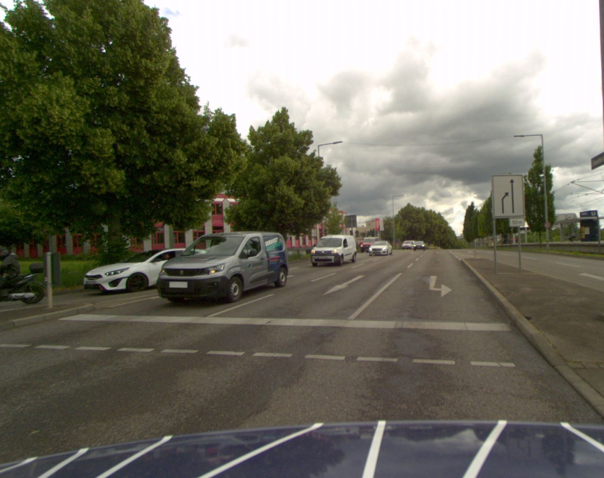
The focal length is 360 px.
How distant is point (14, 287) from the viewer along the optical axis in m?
11.6

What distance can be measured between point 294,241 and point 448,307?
4712 cm

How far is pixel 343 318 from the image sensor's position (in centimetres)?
740

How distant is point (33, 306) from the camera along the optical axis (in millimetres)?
11951

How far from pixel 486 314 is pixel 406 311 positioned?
172 cm

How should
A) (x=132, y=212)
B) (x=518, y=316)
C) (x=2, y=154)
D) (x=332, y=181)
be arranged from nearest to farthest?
(x=518, y=316)
(x=2, y=154)
(x=132, y=212)
(x=332, y=181)

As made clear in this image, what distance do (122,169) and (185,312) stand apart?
10116 mm

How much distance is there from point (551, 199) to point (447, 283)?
93.8ft

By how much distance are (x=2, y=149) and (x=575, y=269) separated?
2356cm

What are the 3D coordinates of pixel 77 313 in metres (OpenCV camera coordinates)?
(-4.78, 1.66, 9.27)

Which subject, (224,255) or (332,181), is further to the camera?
(332,181)

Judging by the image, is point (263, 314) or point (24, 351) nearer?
point (24, 351)

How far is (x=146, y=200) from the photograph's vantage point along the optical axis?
695 inches

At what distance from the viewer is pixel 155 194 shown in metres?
17.2

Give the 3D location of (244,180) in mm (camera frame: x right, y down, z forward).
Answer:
(-4244, -4709, 30646)

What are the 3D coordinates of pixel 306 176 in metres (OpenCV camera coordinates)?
(0.66, -5.07, 29.50)

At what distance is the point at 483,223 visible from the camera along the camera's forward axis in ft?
190

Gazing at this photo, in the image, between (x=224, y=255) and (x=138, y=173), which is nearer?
(x=224, y=255)

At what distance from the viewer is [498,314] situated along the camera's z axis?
6679mm

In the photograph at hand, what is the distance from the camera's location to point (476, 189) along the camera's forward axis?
40.5 feet

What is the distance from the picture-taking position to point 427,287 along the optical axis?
438 inches

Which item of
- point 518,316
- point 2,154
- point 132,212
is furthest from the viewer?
point 132,212

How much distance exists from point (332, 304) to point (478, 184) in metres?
7.53
